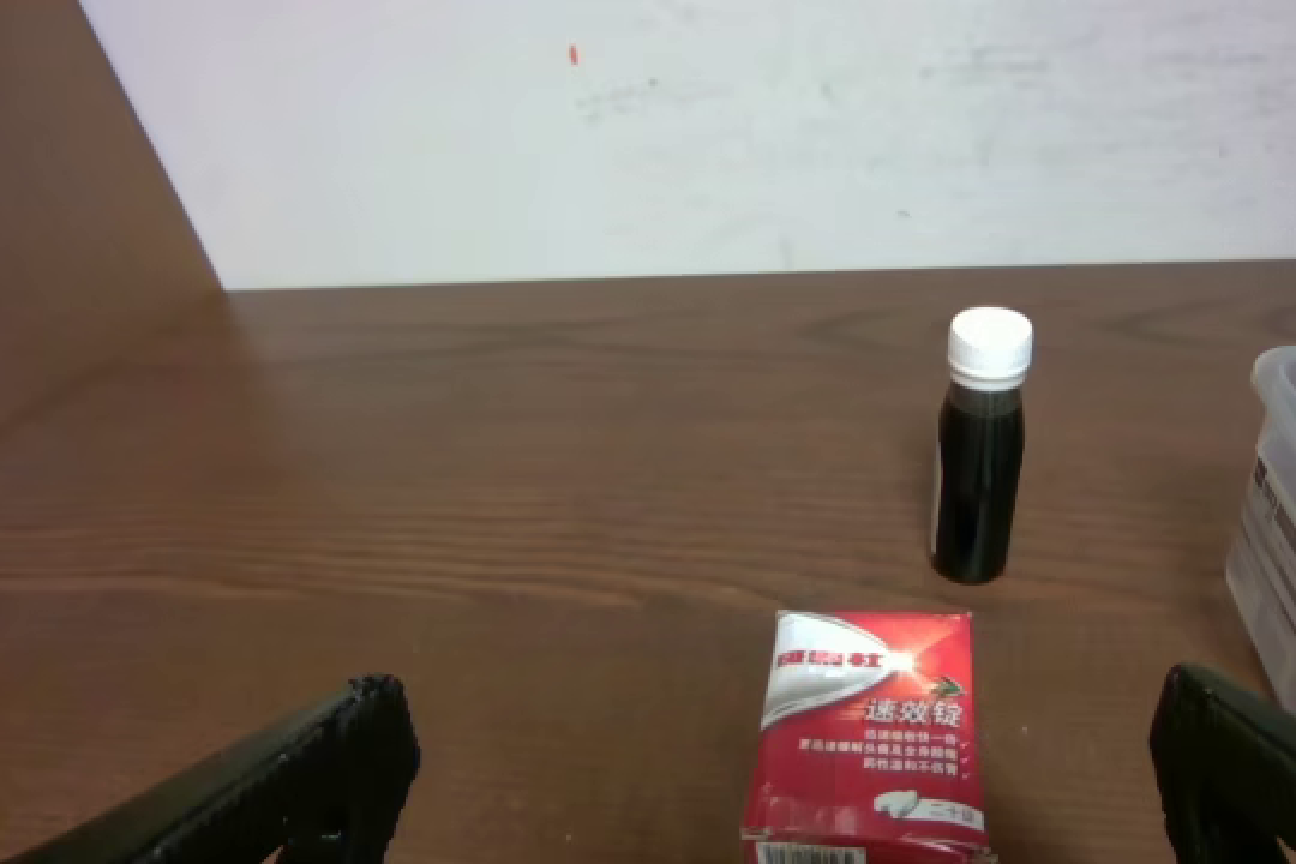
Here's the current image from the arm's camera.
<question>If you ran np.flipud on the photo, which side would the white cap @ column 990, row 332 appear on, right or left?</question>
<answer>right</answer>
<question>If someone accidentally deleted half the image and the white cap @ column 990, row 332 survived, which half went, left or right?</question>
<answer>left</answer>
